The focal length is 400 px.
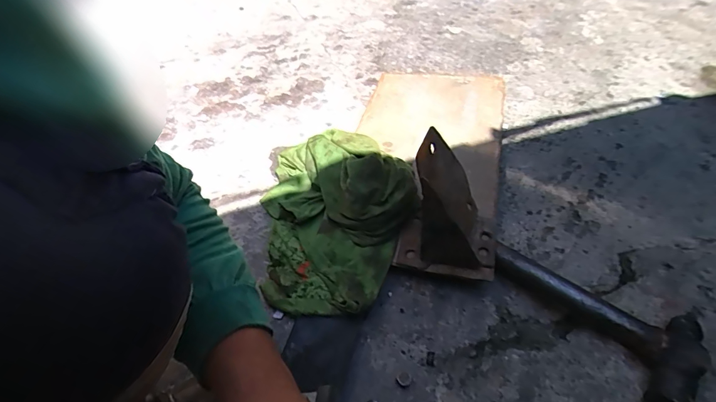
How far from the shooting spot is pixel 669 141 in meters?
0.81

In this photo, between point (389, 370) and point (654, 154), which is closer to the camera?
point (389, 370)

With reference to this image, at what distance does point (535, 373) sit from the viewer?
46.4 cm

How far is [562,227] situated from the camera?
644 millimetres

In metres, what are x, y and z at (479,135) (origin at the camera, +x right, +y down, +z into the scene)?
(0.223, -0.120, 0.730)

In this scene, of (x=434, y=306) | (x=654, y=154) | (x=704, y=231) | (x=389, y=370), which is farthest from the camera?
(x=654, y=154)

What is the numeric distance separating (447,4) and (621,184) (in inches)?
30.78

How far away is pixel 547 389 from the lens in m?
0.45

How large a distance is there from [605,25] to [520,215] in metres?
0.93

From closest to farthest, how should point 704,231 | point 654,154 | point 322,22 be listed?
point 704,231 → point 654,154 → point 322,22

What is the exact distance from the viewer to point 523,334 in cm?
51.8

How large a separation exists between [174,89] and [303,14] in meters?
0.45

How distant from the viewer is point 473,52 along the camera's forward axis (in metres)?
1.03

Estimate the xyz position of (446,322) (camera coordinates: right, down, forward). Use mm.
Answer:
(115, 159, 521)

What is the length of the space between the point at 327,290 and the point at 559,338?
30.8 centimetres

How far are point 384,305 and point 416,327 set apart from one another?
5.0cm

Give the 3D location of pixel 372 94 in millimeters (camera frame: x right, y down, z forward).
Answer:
(32, -232, 868)

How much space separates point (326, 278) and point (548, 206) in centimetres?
39.8

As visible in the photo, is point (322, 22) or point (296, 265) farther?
point (322, 22)

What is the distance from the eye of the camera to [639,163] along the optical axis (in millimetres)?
756

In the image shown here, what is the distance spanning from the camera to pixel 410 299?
542 millimetres

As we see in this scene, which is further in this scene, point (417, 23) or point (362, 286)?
point (417, 23)

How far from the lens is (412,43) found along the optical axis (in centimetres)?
102.7
